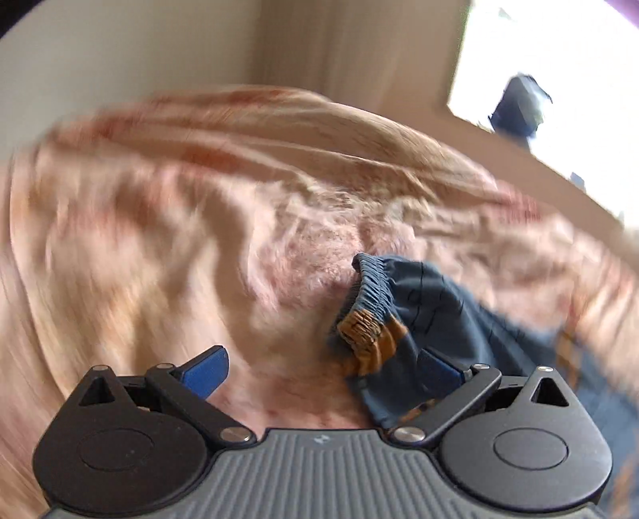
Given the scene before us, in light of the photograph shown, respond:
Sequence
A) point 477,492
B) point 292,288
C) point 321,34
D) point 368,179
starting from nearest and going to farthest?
point 477,492 < point 292,288 < point 368,179 < point 321,34

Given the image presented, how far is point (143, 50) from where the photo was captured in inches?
41.46

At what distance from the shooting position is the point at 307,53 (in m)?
1.460

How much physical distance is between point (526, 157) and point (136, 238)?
5.615 feet

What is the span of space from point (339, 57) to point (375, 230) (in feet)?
5.477

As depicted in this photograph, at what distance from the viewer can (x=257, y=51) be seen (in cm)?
158.6

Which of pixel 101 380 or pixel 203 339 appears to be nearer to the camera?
pixel 101 380

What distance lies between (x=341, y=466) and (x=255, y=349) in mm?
152

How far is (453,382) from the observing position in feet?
0.333

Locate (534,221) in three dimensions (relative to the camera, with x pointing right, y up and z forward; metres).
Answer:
(0.375, 0.095, 0.423)

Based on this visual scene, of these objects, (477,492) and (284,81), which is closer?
(477,492)

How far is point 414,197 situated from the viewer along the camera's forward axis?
39.1 centimetres

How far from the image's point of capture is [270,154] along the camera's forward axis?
392mm

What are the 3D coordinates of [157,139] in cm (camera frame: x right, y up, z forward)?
(-26.1, 21.3, 38.0)

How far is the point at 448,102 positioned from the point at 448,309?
1.610 meters

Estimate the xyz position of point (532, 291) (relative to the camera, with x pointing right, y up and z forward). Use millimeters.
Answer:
(270, -21, 313)

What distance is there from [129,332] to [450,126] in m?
1.708

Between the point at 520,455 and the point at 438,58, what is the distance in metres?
1.795

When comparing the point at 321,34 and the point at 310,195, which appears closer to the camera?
the point at 310,195

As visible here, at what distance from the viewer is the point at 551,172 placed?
3.839 feet

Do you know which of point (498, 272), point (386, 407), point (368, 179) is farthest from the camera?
point (368, 179)

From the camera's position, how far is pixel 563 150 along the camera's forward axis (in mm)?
1325

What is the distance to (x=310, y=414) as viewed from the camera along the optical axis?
16.1 centimetres
